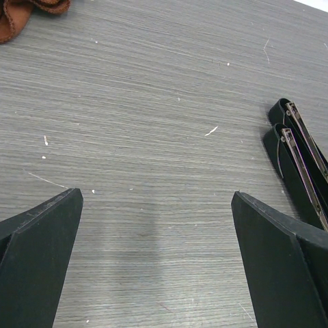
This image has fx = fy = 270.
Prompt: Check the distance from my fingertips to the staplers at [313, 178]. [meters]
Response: About 0.258 m from the staplers at [313, 178].

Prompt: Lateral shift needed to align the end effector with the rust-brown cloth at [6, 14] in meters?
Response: Roughly 0.154 m left.

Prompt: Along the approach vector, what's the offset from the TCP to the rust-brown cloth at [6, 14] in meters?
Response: Something like 0.205 m.

